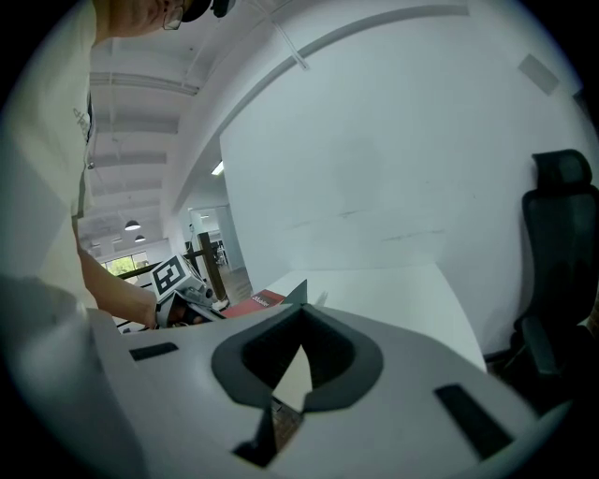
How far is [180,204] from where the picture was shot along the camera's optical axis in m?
2.53

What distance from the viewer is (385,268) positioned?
589 millimetres

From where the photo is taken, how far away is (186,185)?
1.89 meters

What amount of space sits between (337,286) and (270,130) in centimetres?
99.6

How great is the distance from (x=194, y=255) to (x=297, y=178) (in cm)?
194.6

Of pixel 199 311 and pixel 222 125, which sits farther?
pixel 222 125

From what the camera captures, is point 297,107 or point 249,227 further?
point 249,227

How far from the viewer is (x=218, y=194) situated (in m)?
4.13

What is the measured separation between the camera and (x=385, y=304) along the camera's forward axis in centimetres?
36.3

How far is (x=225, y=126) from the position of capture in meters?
1.03

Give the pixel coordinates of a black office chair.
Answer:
(557,271)

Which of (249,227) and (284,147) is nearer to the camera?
(284,147)

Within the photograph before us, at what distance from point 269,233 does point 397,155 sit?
85.1 cm

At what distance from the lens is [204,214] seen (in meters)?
4.07

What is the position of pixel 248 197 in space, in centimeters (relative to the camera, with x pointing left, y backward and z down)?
(38.4, -102.4, -30.1)

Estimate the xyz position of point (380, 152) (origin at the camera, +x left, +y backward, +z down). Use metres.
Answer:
(-0.347, -0.501, -0.359)

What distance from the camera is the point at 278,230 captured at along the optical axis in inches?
35.97

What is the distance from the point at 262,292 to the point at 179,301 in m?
0.47
